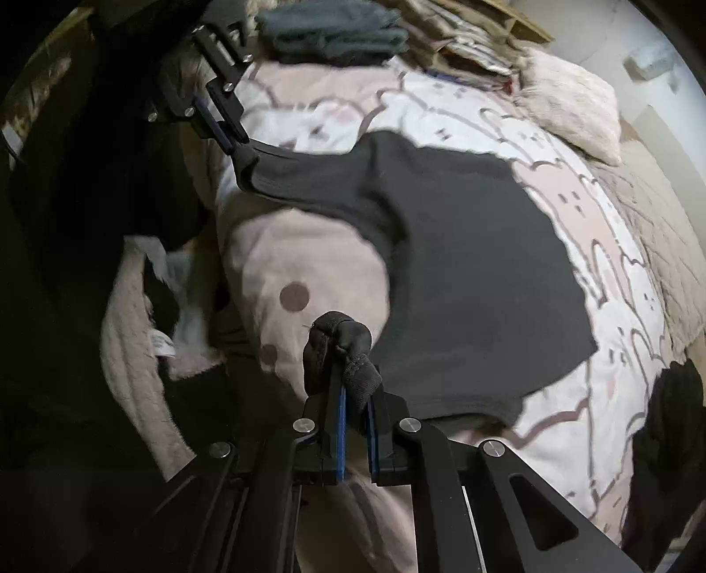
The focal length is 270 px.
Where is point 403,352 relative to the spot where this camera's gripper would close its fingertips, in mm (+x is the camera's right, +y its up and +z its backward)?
(35, 0, -68)

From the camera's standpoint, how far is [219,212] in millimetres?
243

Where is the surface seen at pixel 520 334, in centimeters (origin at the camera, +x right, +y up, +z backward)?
(16.1, -3.0, -23.1)

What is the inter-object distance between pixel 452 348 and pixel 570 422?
18.5cm

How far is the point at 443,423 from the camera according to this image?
0.184 meters

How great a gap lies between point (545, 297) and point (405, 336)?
193 mm

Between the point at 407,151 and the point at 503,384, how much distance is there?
28.5 centimetres

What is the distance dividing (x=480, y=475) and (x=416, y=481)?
0.019 meters

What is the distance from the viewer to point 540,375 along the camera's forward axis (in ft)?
0.724

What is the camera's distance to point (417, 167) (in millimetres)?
292

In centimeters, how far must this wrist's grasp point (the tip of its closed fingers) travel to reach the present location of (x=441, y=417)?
9.7

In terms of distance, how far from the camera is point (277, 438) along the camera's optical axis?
7.1cm

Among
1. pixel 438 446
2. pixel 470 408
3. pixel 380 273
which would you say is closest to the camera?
pixel 438 446

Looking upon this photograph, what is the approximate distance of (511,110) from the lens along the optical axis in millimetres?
515

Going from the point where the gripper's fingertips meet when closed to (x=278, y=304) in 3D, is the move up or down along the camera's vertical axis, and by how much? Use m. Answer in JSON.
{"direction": "up", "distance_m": 0.036}

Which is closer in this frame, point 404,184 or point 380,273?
point 380,273

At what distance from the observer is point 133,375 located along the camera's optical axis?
180 millimetres

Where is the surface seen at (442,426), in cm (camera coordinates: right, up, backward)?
(6.6, -9.2, -18.4)

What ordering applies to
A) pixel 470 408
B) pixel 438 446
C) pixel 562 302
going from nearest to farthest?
pixel 438 446, pixel 470 408, pixel 562 302

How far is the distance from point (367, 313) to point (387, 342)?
26 mm

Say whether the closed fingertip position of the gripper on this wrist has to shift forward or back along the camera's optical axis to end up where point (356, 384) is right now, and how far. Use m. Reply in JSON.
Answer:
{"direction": "back", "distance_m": 0.029}

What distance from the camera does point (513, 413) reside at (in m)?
0.194

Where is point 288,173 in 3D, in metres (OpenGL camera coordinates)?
(-0.065, 0.128, -0.241)

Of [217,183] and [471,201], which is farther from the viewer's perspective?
[471,201]

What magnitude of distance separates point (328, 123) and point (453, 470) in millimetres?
372

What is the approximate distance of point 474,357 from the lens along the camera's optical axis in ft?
0.684

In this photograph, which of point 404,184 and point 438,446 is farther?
point 404,184
